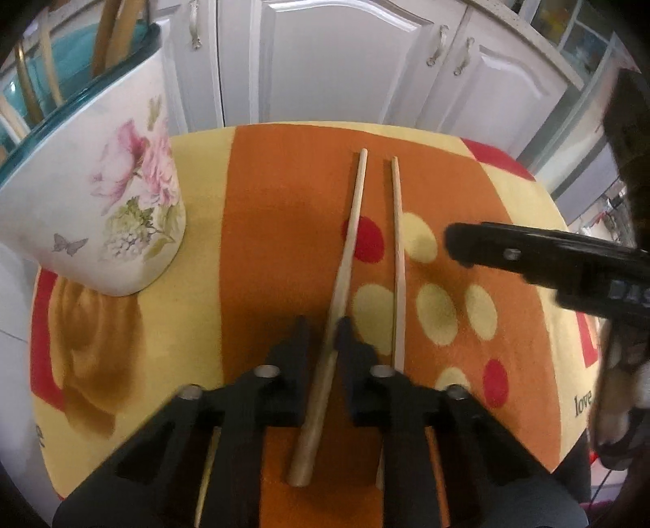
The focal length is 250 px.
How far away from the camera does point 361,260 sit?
15.3 centimetres

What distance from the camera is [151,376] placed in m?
0.104

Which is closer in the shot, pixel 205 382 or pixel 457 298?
pixel 205 382

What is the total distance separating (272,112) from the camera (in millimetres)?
454

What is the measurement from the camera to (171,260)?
13.4cm

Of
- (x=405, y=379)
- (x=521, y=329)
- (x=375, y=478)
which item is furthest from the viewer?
(x=521, y=329)

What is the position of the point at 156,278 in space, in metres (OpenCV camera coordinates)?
(-0.101, 0.008, 0.129)

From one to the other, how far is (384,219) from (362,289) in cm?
5.7

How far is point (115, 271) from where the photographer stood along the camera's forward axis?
3.67 inches

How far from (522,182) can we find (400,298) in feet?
0.900

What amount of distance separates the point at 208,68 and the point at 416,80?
0.423m

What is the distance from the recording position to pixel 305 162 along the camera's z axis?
0.184 meters

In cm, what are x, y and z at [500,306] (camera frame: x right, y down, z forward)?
(13.7, 3.1, 15.4)

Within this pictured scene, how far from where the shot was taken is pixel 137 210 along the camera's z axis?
0.276ft

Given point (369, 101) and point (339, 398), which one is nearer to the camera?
point (339, 398)

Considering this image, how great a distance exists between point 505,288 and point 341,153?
0.579 ft

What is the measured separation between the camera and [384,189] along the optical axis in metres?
0.183

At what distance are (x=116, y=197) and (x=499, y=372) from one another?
0.768 feet

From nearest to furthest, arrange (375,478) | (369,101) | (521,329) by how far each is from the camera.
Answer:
(375,478)
(521,329)
(369,101)

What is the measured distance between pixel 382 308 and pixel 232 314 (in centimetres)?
8.5

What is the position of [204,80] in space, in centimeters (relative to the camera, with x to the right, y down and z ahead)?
(-22.6, -35.7, 34.5)

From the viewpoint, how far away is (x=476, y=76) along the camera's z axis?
365 millimetres
